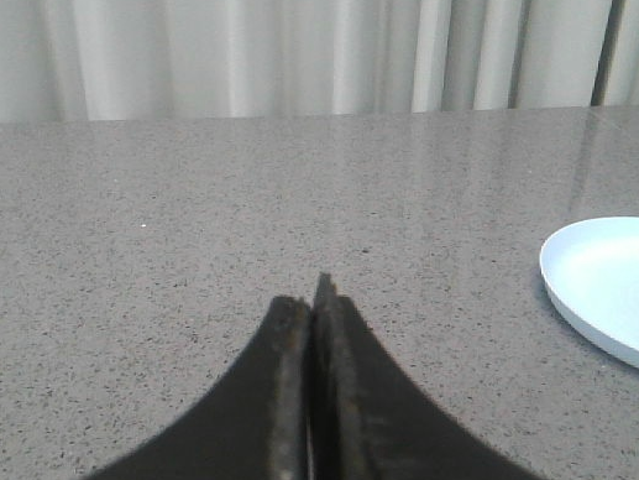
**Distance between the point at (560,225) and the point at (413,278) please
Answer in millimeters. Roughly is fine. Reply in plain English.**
That's roughly 159 mm.

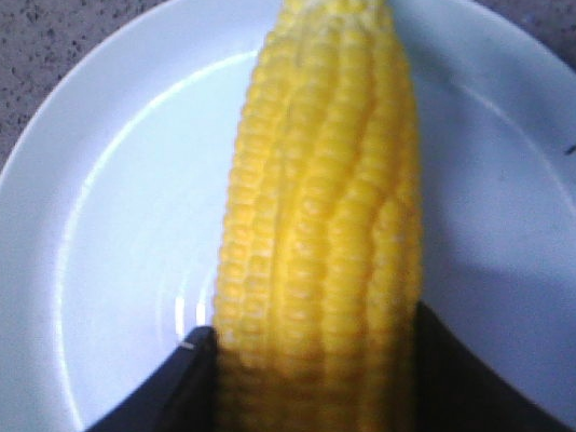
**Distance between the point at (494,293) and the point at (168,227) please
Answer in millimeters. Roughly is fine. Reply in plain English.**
That's roughly 94 mm.

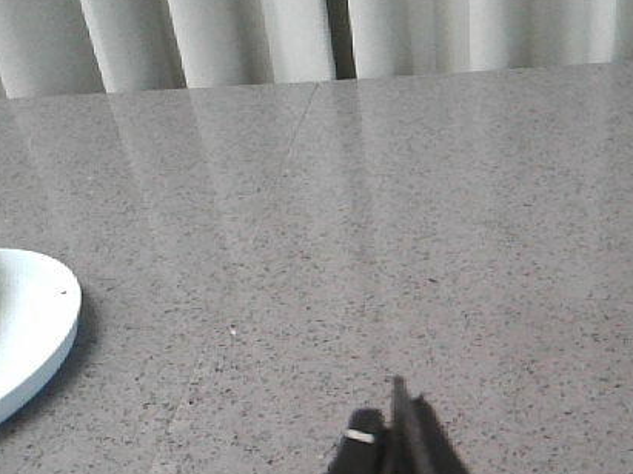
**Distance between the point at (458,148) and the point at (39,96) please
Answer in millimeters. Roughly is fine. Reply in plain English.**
That's roughly 476 mm.

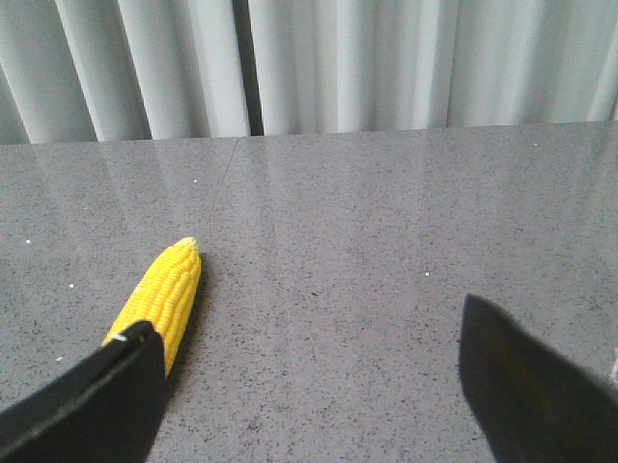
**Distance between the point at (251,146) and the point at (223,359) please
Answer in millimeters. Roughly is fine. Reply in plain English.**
That's roughly 401 mm.

